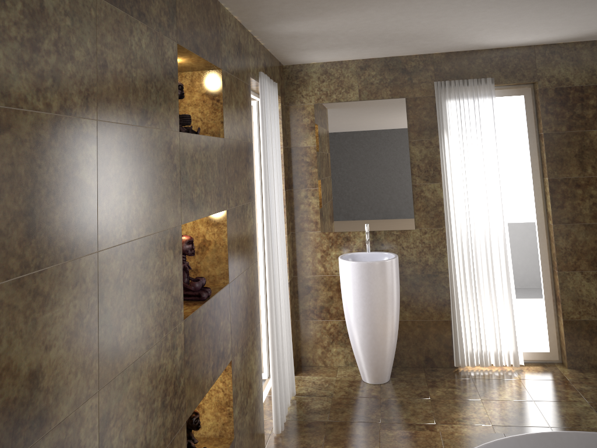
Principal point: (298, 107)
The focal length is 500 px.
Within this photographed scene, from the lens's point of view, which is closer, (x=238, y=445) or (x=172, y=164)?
(x=172, y=164)

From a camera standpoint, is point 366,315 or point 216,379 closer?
point 216,379

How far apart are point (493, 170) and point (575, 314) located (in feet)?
4.00

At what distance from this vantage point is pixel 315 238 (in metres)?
4.20

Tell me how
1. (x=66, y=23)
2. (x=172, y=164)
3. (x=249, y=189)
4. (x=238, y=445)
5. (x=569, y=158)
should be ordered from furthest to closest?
(x=569, y=158) → (x=249, y=189) → (x=238, y=445) → (x=172, y=164) → (x=66, y=23)

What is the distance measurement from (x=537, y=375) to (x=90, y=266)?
3679mm

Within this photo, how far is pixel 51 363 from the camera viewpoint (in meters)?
1.15

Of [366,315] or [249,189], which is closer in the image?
[249,189]

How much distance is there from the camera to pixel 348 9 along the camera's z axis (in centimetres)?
287

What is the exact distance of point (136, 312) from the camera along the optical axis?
155 cm

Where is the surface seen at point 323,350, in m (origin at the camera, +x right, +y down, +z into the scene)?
(0.21, 1.97, 4.10)

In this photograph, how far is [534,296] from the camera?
5858 millimetres

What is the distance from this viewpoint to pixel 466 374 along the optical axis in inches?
149

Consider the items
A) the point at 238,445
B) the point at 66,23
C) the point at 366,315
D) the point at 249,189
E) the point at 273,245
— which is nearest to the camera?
the point at 66,23

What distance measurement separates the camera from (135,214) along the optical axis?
5.20 ft

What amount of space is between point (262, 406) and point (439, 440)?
3.28 ft

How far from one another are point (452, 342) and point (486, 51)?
2335 millimetres

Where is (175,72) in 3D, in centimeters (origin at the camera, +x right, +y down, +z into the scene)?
(-48, -14, 198)

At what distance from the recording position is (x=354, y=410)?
3330mm

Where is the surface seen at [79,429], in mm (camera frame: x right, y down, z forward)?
(-536, 786, 1235)

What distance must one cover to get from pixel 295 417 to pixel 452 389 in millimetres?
1146

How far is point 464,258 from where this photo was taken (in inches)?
157

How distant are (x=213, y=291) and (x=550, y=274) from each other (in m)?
2.96
